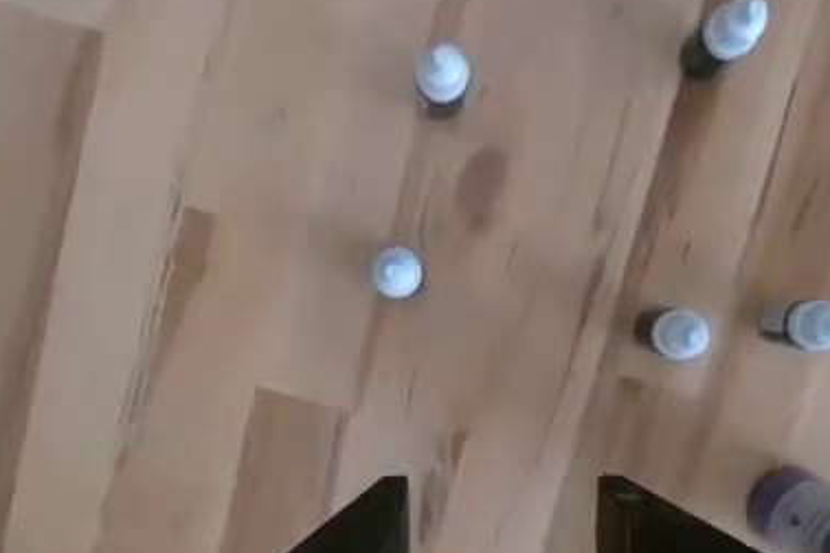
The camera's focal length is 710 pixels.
| alignment offset from the gripper's centerline to the loose bottles @ (396, 271) (millimeters; positive means right and down) | [-24, -6] |
| the loose bottles @ (396, 271) along-axis offset from fingertips (millimeters) | 143 |
